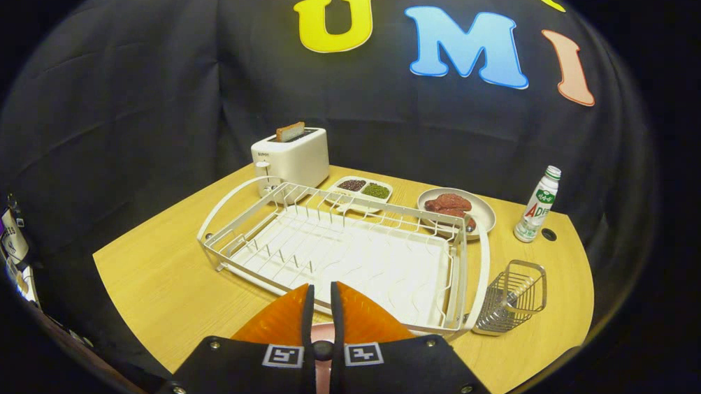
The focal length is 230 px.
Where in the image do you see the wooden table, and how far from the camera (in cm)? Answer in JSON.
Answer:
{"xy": [163, 283], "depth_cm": 28.9}

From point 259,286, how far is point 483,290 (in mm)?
319

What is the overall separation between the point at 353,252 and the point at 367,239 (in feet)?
0.16

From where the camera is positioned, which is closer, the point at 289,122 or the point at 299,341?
the point at 299,341

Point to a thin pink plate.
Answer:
[322,333]

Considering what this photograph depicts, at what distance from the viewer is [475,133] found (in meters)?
0.56

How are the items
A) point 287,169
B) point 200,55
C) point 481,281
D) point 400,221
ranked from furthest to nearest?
point 200,55, point 287,169, point 400,221, point 481,281

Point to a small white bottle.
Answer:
[537, 205]

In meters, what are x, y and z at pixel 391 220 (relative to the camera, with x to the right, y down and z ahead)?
(0.088, 0.056, 0.477)

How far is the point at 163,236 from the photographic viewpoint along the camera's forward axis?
0.42 m

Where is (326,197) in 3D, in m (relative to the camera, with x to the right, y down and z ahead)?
(-0.052, 0.001, 0.506)

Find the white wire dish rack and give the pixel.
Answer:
[344, 251]

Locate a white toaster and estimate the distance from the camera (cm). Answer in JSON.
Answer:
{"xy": [291, 157], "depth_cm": 50.6}

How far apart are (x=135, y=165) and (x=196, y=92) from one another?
43.4cm

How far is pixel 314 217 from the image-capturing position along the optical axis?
0.50 m

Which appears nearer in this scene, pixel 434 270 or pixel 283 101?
pixel 434 270

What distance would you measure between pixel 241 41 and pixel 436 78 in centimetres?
80.3

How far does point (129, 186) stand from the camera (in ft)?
1.85

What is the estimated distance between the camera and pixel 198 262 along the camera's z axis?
358mm

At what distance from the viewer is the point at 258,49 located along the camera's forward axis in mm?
675

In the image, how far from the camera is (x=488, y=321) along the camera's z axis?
0.768ft

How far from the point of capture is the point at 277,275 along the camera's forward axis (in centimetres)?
34.7

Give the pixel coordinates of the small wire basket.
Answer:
(513, 297)
